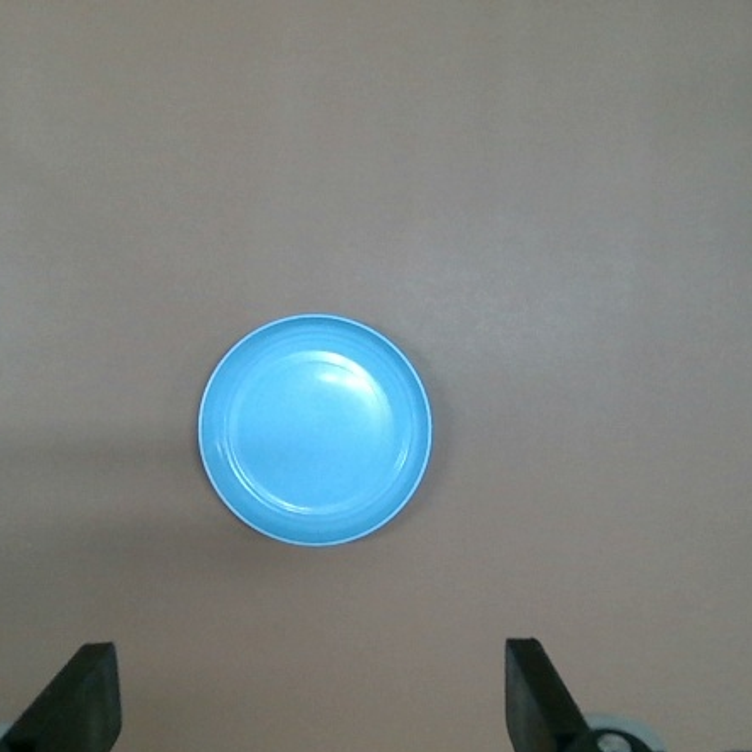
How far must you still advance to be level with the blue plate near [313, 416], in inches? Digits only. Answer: 16.2
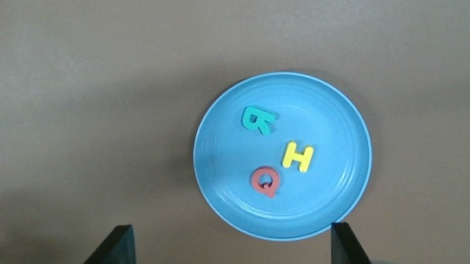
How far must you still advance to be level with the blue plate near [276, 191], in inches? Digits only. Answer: 8.8
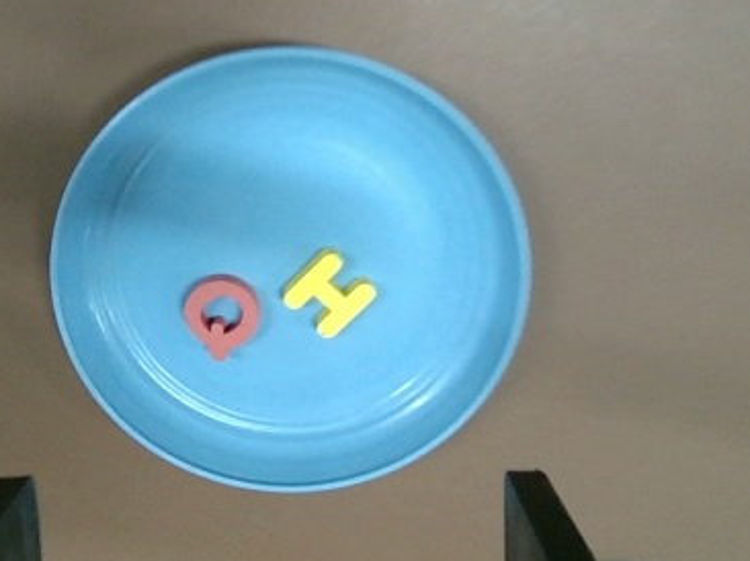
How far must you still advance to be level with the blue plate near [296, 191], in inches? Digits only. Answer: 7.0
